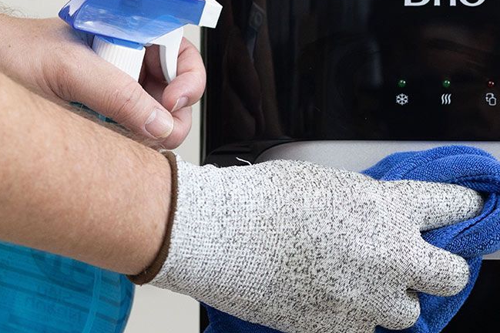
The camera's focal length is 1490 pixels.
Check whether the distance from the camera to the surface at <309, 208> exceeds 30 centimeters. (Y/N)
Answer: Y
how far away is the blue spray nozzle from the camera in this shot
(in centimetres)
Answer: 90.0
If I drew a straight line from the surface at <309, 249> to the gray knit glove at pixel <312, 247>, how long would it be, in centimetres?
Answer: 0.2
